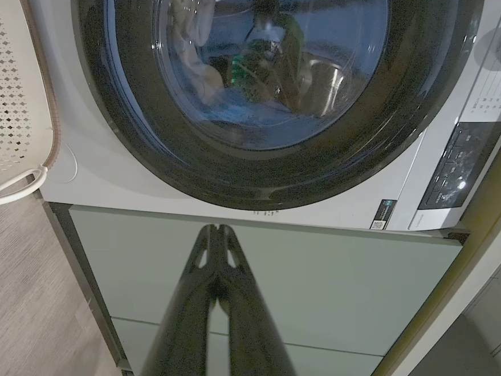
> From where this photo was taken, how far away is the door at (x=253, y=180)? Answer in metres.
0.438m
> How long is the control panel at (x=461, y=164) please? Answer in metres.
0.147m
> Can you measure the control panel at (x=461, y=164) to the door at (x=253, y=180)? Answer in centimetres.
31.6cm
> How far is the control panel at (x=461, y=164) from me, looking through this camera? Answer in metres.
0.409m
